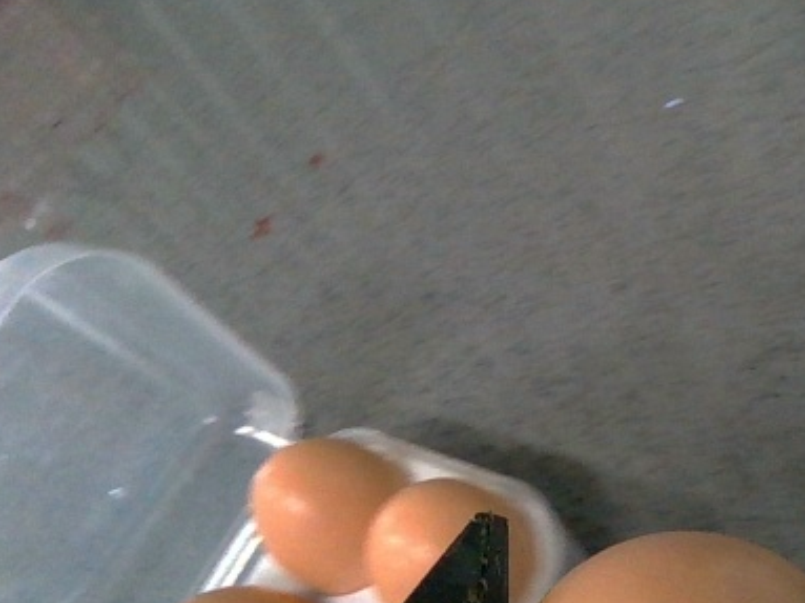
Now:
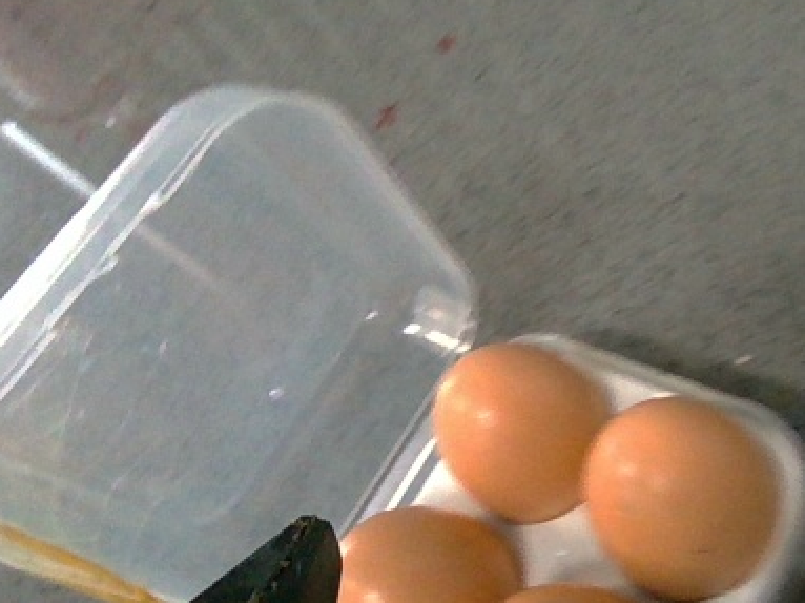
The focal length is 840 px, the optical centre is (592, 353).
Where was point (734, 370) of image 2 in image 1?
[536, 450]
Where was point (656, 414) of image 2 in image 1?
[424, 494]
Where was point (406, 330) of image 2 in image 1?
[238, 432]
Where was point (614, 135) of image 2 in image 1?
[453, 242]
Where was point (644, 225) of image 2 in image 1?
[472, 323]
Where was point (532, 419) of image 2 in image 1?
[336, 504]
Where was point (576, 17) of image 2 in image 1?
[429, 135]
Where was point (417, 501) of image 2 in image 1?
[250, 580]
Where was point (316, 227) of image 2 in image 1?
[142, 349]
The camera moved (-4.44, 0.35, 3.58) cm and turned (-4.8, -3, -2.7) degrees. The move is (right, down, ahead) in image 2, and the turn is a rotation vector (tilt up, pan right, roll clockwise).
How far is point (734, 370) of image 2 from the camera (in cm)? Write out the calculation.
In image 1: (536, 450)
Lens distortion: small
With the camera's turn undone = (536, 450) rotated by (4.8, 3, 2.7) degrees = (577, 377)
Parallax in x = 577 − 734 = -157 px
Pixels from centre = 577 − 592 = -15 px
Depth = (focal length × move right − pixels from centre × move ahead) / parallax = (840 × (-4.44) − (-15) × 3.58) / (-157) = (-3729.6 − (-53.7)) / (-157) = -3675.9 / (-157) = 23.4 cm
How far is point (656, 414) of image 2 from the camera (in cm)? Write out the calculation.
In image 1: (424, 494)
Lens distortion: small
With the camera's turn undone = (424, 494) rotated by (4.8, 3, 2.7) degrees = (466, 415)
Parallax in x = 466 − 656 = -190 px
Pixels from centre = 466 − 592 = -126 px
Depth = (focal length × move right − pixels from centre × move ahead) / parallax = (840 × (-4.44) − (-126) × 3.58) / (-190) = (-3729.6 − (-451.08)) / (-190) = -3278.52 / (-190) = 17.3 cm
